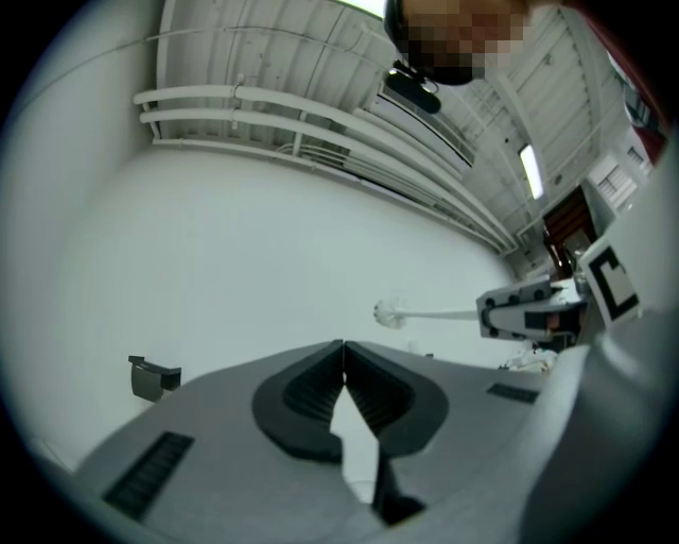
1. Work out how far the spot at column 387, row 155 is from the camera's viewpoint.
Approximately 109.5 centimeters
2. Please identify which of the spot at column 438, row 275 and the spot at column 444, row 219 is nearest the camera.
The spot at column 438, row 275
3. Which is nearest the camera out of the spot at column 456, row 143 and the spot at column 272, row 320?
The spot at column 272, row 320
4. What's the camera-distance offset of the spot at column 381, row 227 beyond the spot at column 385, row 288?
Approximately 26.7 centimeters
